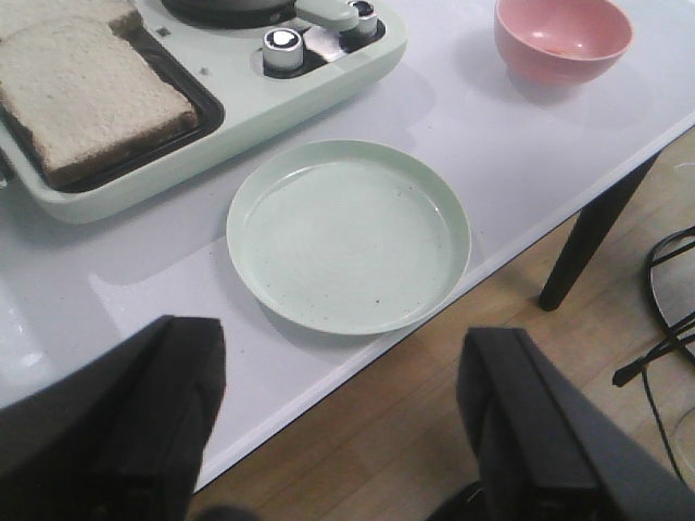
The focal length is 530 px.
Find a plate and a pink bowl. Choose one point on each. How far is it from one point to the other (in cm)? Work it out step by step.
Plate: pixel (349, 236), depth ≈ 41.7 cm
Pink bowl: pixel (558, 42), depth ≈ 57.6 cm
Offset across the image ≈ 30.6 cm
Depth offset = 57.6 − 41.7 = 15.9 cm
Distance = √(offset across the image² + depth offset²) = √(30.6² + 15.9²) = 34.5 cm
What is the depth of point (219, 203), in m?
0.43
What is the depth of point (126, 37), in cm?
45.9
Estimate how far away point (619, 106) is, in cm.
54.0
